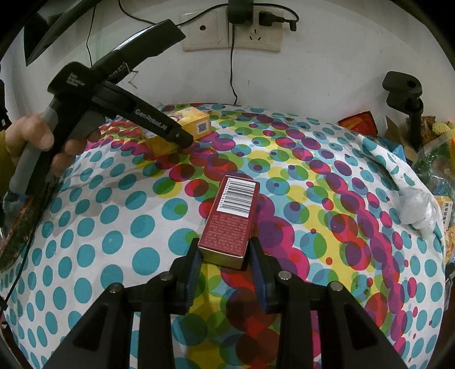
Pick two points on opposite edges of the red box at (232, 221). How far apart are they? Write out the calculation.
True span ≈ 2.9 cm
Opposite edges: (208, 214), (252, 227)
Span in the image = √((252 − 208)² + (227 − 214)²) = 46 px
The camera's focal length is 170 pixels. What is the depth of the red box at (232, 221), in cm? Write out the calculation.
Distance = focal length × true span ÷ span in the image = 170 × 2.9 ÷ 46 = 10.7 cm
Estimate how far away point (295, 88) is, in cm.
24.8
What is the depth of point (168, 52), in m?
0.233
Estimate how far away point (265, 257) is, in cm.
8.8
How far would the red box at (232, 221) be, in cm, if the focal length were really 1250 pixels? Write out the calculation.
Distance = focal length × true span ÷ span in the image = 1250 × 2.9 ÷ 46 = 78.8 cm
